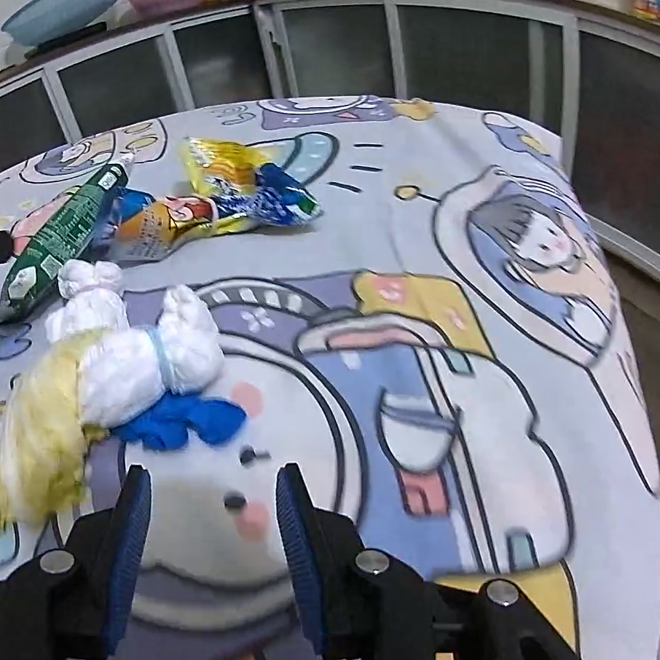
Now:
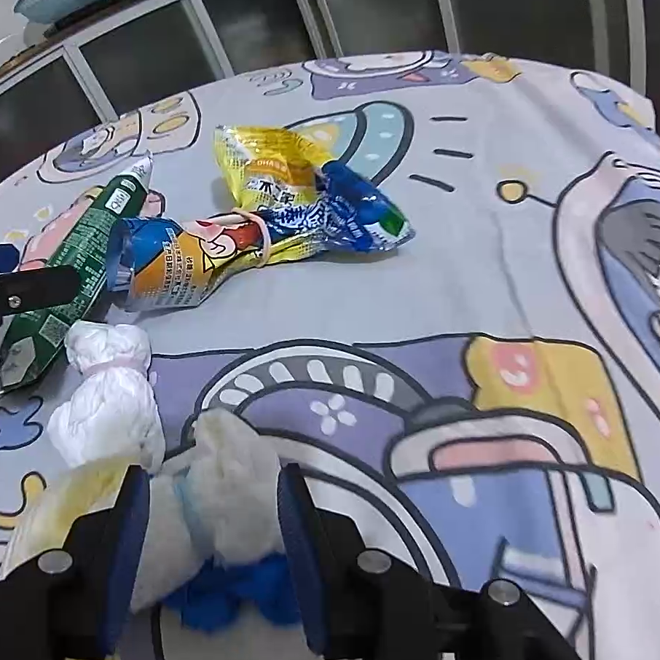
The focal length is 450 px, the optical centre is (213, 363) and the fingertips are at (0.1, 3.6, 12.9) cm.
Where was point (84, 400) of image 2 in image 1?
[75, 306]
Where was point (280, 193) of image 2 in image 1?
[227, 188]
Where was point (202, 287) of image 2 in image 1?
[165, 244]
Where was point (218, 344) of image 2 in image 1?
[175, 282]
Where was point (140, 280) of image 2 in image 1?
[123, 229]
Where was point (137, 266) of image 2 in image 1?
[122, 218]
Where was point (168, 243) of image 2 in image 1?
[146, 206]
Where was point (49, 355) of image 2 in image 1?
[46, 284]
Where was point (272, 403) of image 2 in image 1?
[213, 315]
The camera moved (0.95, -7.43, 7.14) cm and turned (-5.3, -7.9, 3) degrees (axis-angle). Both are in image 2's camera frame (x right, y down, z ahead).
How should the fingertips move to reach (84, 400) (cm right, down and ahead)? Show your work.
Same point in image 1: (75, 306)
Lens distortion: small
With the camera's turn undone = (75, 306) rotated by (5.3, 7.9, -3) degrees = (135, 271)
Parallax in y = 271 - 400 = -129 px
Pixels from centre = 271 - 363 = -92 px
Depth = (focal length · move down - pixels from centre · move ahead) / parallax = (450 · (-7.43) - (-92) · 7.14) / (-129) = (-3343.5 - (-656.88)) / (-129) = -2686.62 / (-129) = 20.8 cm
Right of the camera ≈ -6.2 cm
Down from the camera ≈ 1.8 cm
Offset = (right, down, depth) - fingertips = (-6.2, 1.8, 20.8) - (0.1, 3.6, 12.9) = (-6.3, -1.8, 7.9) cm
Between the fingers? no
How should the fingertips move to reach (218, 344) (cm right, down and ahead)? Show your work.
Same point in image 1: (175, 282)
Lens distortion: small
With the camera's turn undone = (175, 282) rotated by (5.3, 7.9, -3) degrees = (232, 239)
Parallax in y = 239 - 344 = -105 px
Pixels from centre = 239 - 363 = -124 px
Depth = (focal length · move down - pixels from centre · move ahead) / parallax = (450 · (-7.43) - (-124) · 7.14) / (-105) = (-3343.5 - (-885.36)) / (-105) = -2458.14 / (-105) = 23.4 cm
Right of the camera = (x - centre x) · depth / focal length = (218 - 213) · 23.4 / 450 = 0.3 cm
Down from the camera = (y - centre y) · depth / focal length = (344 - 363) · 23.4 / 450 = -1.0 cm
Offset = (right, down, depth) - fingertips = (0.3, -1.0, 23.4) - (0.1, 3.6, 12.9) = (0.2, -4.6, 10.5) cm
Between the fingers? no
